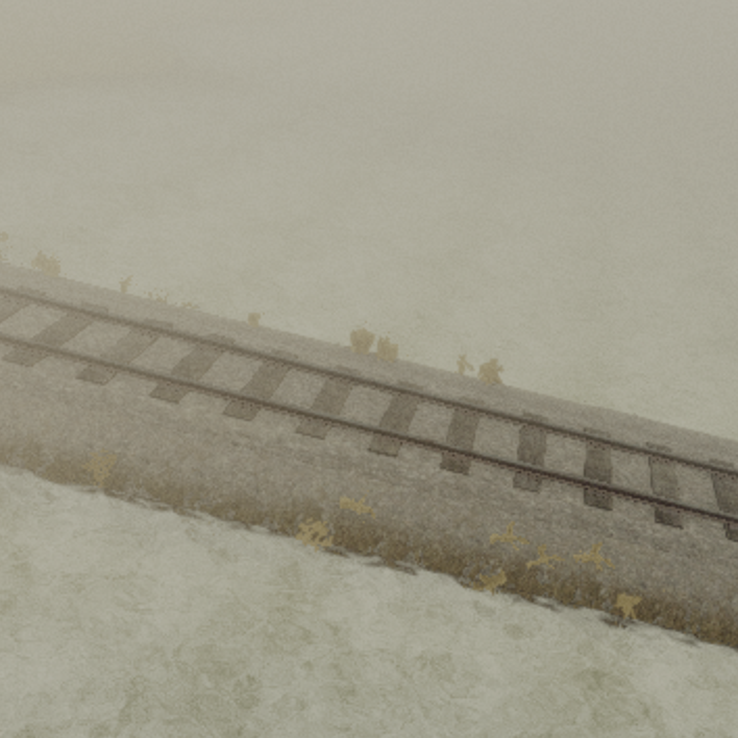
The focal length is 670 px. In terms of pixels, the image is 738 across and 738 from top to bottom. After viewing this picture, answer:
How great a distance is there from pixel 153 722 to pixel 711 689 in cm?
879

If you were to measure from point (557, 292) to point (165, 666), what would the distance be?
17.4m

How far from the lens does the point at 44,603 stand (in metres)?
11.1

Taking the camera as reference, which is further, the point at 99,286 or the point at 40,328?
the point at 99,286

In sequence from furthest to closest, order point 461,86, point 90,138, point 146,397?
point 461,86
point 90,138
point 146,397

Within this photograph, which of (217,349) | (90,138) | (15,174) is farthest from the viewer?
(90,138)

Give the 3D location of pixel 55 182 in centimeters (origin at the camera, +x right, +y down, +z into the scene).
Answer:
(-972, -588, 2399)

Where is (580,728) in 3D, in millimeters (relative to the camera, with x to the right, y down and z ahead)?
(3295, 5606, 9637)

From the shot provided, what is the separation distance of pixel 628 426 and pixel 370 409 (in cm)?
598

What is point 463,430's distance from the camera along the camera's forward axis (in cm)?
1350

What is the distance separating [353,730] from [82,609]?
461 centimetres

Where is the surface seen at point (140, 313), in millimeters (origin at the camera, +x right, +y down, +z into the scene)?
(-4850, -1160, 15990)

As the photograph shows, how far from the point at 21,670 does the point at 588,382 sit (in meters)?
14.2

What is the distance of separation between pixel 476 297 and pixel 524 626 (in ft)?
41.9

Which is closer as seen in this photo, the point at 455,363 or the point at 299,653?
the point at 299,653

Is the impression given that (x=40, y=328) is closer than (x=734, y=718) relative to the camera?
No

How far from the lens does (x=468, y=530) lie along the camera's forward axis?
37.7 ft

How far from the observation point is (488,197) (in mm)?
29784

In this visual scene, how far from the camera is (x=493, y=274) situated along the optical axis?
925 inches
